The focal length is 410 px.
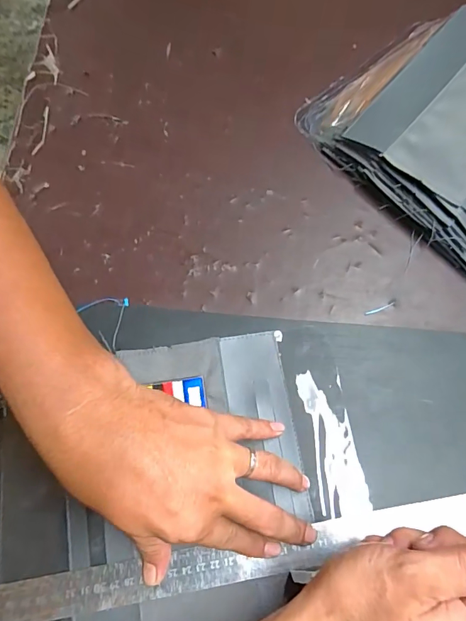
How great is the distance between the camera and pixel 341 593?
0.654 feet

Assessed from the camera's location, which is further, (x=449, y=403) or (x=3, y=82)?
(x=3, y=82)

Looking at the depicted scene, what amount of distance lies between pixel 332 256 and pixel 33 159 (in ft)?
0.995

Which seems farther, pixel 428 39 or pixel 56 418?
pixel 428 39

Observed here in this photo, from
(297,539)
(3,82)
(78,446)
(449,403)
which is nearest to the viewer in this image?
(78,446)

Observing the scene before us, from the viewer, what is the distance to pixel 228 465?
0.797ft

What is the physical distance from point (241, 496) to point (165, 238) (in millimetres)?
241

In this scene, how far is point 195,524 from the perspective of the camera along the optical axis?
0.730ft

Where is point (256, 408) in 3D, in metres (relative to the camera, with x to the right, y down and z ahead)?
(0.020, 0.082, 0.323)

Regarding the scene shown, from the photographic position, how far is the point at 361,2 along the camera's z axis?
1109 mm

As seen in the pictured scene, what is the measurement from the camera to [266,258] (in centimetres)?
37.4

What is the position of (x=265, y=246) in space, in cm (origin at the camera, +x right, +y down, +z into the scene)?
(3.2, -5.4, 37.8)

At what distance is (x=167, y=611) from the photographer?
0.861 ft

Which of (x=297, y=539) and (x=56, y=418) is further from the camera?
(x=297, y=539)

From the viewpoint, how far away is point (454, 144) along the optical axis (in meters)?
0.381

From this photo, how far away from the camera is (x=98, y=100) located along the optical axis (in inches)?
17.97

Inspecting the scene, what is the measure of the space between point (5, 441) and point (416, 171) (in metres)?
0.411

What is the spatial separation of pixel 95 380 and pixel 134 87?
354mm

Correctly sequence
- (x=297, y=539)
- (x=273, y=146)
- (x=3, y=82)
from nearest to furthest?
1. (x=297, y=539)
2. (x=273, y=146)
3. (x=3, y=82)

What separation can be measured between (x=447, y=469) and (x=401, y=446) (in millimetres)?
38

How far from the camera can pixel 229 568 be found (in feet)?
0.895

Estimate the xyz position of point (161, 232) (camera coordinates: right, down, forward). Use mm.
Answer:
(-63, -67, 392)

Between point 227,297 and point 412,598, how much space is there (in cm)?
25.3
